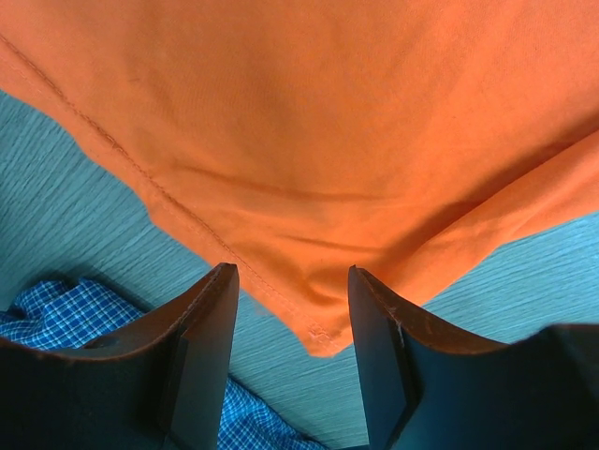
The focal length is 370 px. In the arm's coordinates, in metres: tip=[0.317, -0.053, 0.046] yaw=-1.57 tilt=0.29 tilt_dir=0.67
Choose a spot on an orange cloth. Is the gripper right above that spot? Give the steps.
Orange cloth: pixel (306, 140)
Going straight down, the gripper lands at: (305, 224)
Error right in the image ≈ 0.000 m
Error up in the image ≈ 0.043 m
Image right, in the arm's axes = (cos(yaw), sin(yaw)) = (cos(-1.57), sin(-1.57)) = (0.001, -1.000)
Image up, in the arm's axes = (-sin(yaw), cos(yaw)) = (1.000, 0.001)
Move = error right * image right + error up * image up = 0.000 * (0.001, -1.000) + 0.043 * (1.000, 0.001) = (0.043, 0.000) m
Goal = tip + move = (0.317, -0.053) + (0.043, 0.000) = (0.360, -0.053) m
Distance to move = sqrt(0.043^2 + 0.000^2) = 0.043 m
Lined up (within 0.02 m)? 0.043 >= 0.02, so no
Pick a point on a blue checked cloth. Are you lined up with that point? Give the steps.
Blue checked cloth: pixel (52, 314)
Going straight down, the gripper lands at: (305, 224)
Error right in the image ≈ -0.136 m
Error up in the image ≈ -0.057 m
Image right, in the arm's axes = (cos(yaw), sin(yaw)) = (cos(-1.57), sin(-1.57)) = (0.001, -1.000)
Image up, in the arm's axes = (-sin(yaw), cos(yaw)) = (1.000, 0.001)
Move = error right * image right + error up * image up = -0.136 * (0.001, -1.000) + (-0.057) * (1.000, 0.001) = (-0.057, 0.136) m
Goal = tip + move = (0.317, -0.053) + (-0.057, 0.136) = (0.260, 0.083) m
Distance to move = sqrt((-0.057)^2 + 0.136^2) = 0.147 m
Lined up (within 0.02 m)? 0.147 >= 0.02, so no
